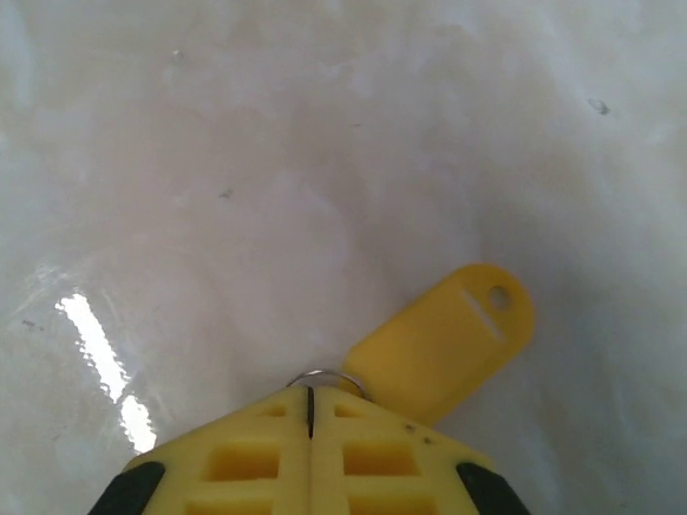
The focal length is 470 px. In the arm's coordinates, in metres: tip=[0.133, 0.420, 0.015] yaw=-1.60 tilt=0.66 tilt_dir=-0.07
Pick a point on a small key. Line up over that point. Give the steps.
Small key: at (443, 340)
Where the gripper would land: (311, 408)
Gap right in the image ≈ 0.030 m
Gap up in the image ≈ 0.014 m
Image right, in the arm's axes = (cos(yaw), sin(yaw)) = (cos(-1.60), sin(-1.60)) = (-0.029, -1.000)
Image up, in the arm's axes = (-sin(yaw), cos(yaw)) = (1.000, -0.029)
Move = gap right · image right + gap up · image up = 0.030 · (-0.029, -1.000) + 0.014 · (1.000, -0.029) = (0.013, -0.030) m
New position = tip + move = (0.133, 0.420) + (0.013, -0.030) = (0.146, 0.390) m
Length of the move = √(0.013² + (-0.030)²) = 0.033 m
Lined up to begin with (within 0.02 m)? 0.033 ≥ 0.02, so no
